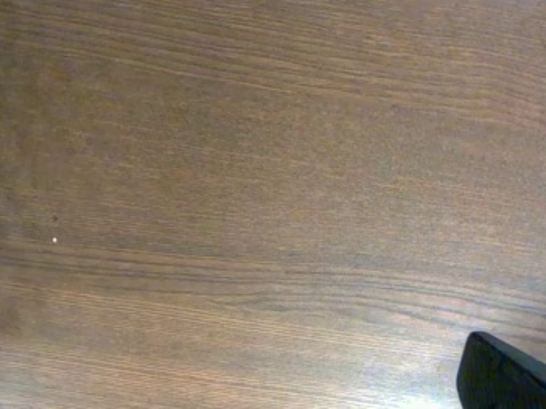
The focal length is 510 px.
What depth would a depth sensor at the camera report for the spot at (227, 14) (centimetres)? approx. 38.3 cm
Find the distance between the spot at (472, 184) and the camera. Answer in centimetres. approx. 41.5 cm
is the spot at (346, 378) further away than 70 cm from cam no
Where along the depth axis is the spot at (21, 296), counting from the camera (centimetres)? approx. 37.1 cm
Can you tell how far the spot at (59, 25) is from the camera (centimetres)? approx. 36.6 cm
What is the distance between the camera and the spot at (336, 20) (centimetres)? approx. 39.5 cm
Checking: how far is the spot at (346, 378) from the spot at (472, 184) (centimetres)? approx. 18.2 cm
Based on this photo, what's the distance between the spot at (21, 296) and the spot at (336, 20) (centimetres)? approx. 32.4 cm
